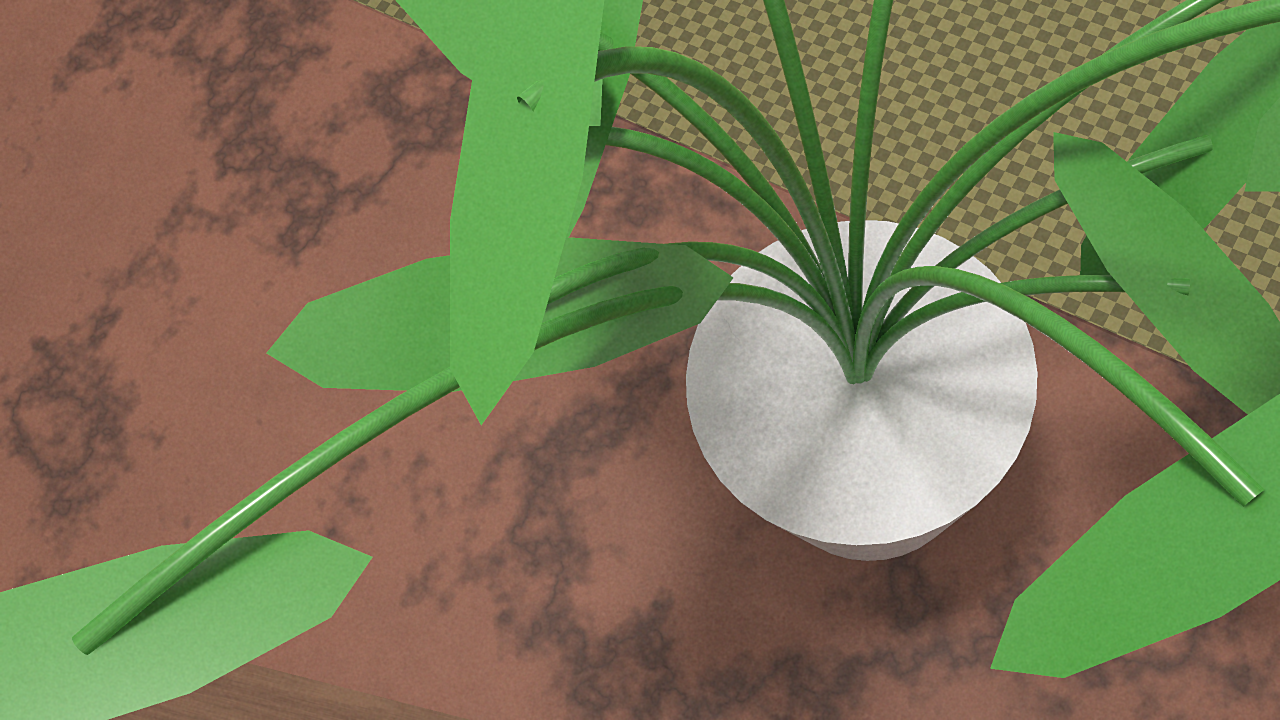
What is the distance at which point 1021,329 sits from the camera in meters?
0.372

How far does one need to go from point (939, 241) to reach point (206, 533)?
0.844 feet

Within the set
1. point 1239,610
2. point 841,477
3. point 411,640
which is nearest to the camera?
point 841,477

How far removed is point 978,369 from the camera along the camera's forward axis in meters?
0.371

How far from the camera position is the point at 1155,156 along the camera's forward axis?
291 millimetres

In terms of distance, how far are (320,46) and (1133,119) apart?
0.895m

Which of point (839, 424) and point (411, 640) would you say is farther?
point (411, 640)

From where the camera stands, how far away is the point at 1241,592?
0.177 metres

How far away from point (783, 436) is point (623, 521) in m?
0.117

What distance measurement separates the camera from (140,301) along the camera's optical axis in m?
0.556

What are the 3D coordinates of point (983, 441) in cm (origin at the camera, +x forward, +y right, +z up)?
(36.3, 10.0, -2.4)

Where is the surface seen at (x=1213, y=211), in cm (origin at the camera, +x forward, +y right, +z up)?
(29.0, 13.3, 3.5)

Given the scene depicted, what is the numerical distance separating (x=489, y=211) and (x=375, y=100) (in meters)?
0.420

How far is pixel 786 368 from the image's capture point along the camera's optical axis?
0.383m

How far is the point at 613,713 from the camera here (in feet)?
1.474

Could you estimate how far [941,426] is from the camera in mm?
367

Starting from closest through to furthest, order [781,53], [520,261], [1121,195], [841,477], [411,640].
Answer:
[520,261] → [781,53] → [1121,195] → [841,477] → [411,640]

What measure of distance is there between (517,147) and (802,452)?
0.708 ft

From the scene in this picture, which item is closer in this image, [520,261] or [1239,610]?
[520,261]

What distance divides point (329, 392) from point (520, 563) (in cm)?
11.4

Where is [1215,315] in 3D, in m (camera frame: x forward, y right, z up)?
(0.282, 0.130, 0.010)

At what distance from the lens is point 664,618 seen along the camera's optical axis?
45.8cm

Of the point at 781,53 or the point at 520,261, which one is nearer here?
the point at 520,261
